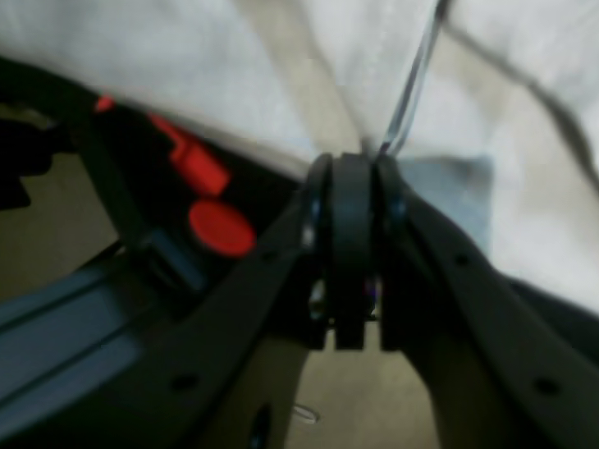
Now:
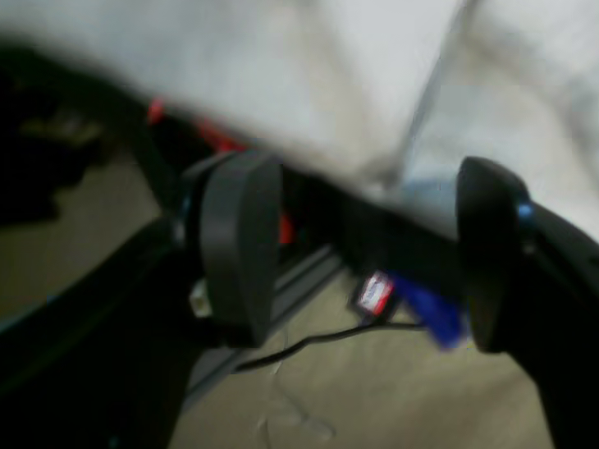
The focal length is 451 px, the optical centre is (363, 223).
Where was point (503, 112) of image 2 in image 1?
[491, 112]
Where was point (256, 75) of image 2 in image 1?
[222, 71]
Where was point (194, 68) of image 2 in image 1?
[155, 64]
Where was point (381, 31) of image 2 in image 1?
[357, 23]
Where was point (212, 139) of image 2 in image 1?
[177, 141]
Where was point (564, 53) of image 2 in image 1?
[558, 48]
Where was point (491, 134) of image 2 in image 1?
[478, 135]
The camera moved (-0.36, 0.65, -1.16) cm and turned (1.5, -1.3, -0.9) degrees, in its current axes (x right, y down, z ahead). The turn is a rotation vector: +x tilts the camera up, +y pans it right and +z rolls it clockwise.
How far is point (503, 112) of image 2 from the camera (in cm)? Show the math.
Same point in image 1: (491, 112)
Lens distortion: small
With the camera's turn undone = (491, 112) rotated by (-1.5, 1.3, 0.9) degrees = (503, 126)
Shift in y = 126 - 112 = 14 px
Pixels from centre = 126 - 223 = -97 px
Depth = (focal length * move down - pixels from centre * move ahead) / shift = (451 * 0.65 - (-97) * (-1.16)) / 14 = (293.15 - 112.52) / 14 = 180.63 / 14 = 12.9 cm
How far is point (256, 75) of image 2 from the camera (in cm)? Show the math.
Same point in image 1: (222, 71)
Lens distortion: small
With the camera's turn undone = (222, 71) rotated by (-1.5, 1.3, 0.9) degrees = (237, 83)
Shift in x = 237 - 256 = -19 px
Pixels from centre = 237 - 363 = -126 px
Depth = (focal length * move right - pixels from centre * move ahead) / shift = (451 * (-0.36) - (-126) * (-1.16)) / (-19) = (-162.36 - 146.16) / (-19) = -308.52 / (-19) = 16.2 cm
